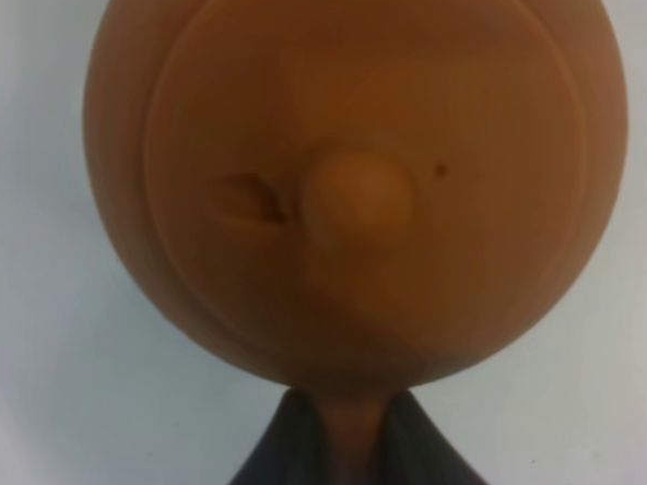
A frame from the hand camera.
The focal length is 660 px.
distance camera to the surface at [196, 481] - 0.23 meters
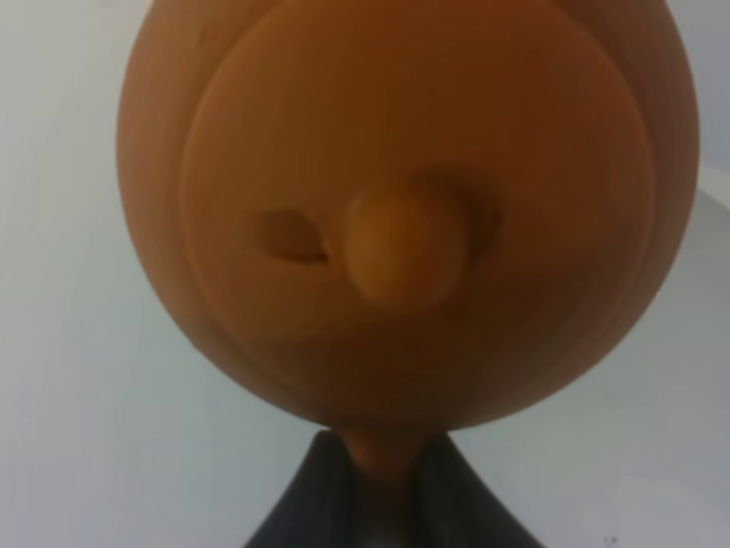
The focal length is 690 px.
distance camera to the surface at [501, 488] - 0.24 meters
